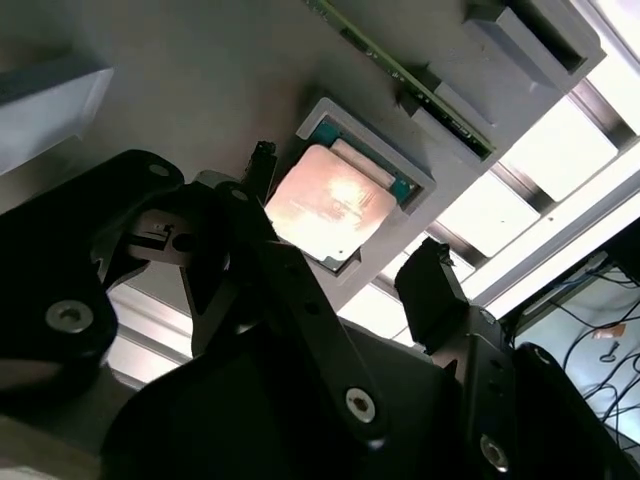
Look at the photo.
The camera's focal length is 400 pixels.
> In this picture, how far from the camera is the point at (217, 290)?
10.1 cm.
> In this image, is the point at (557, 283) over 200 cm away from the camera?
No.
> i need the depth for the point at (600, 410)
137.4 cm.
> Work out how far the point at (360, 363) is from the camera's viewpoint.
7.1 cm.
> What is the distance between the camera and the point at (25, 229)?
7.0 cm.
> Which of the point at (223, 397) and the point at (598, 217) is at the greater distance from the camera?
The point at (598, 217).
